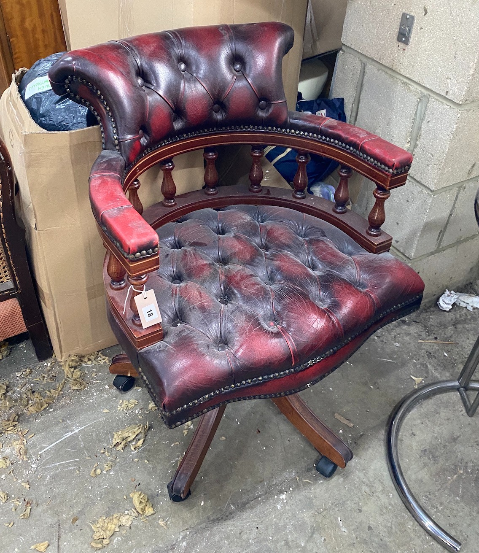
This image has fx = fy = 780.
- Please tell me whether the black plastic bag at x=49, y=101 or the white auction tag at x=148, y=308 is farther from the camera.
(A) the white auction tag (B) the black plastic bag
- B
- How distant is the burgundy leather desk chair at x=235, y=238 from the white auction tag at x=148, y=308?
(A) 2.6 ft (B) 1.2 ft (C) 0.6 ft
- B
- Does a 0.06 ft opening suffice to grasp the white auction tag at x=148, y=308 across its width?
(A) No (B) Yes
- A
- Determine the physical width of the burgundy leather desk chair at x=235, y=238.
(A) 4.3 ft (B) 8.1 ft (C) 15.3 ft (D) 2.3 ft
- D
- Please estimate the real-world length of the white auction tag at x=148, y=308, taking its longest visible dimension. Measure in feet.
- 0.2 ft
